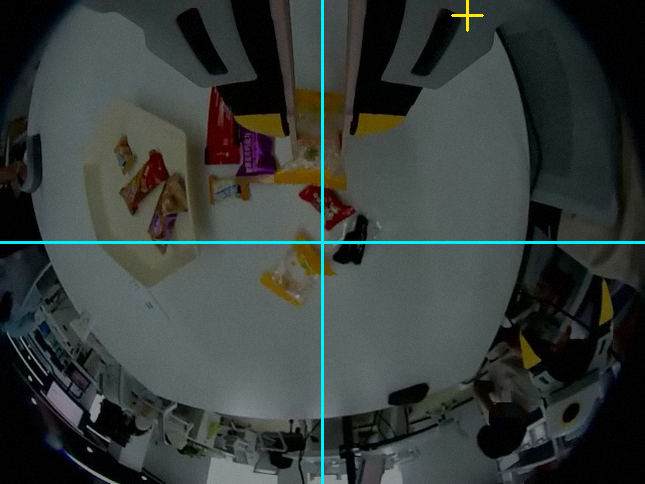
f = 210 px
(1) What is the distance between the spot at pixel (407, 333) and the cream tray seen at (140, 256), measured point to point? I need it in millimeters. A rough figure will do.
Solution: 387 millimetres
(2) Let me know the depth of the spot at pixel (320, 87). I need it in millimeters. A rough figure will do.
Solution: 149 millimetres
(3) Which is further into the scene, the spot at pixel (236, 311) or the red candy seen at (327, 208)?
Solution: The spot at pixel (236, 311)
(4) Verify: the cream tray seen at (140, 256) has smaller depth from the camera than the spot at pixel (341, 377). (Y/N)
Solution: Y
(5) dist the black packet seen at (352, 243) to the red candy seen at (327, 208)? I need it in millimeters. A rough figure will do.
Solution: 43 millimetres
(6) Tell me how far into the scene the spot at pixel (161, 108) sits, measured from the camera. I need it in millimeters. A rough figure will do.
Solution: 147 millimetres
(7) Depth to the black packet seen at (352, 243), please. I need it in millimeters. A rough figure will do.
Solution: 199 millimetres
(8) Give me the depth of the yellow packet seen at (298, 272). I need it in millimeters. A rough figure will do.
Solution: 199 millimetres
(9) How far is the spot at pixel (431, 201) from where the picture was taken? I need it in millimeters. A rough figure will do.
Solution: 189 millimetres
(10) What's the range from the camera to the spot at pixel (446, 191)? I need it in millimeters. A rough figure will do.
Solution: 185 millimetres
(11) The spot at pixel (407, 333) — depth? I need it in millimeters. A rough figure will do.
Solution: 268 millimetres
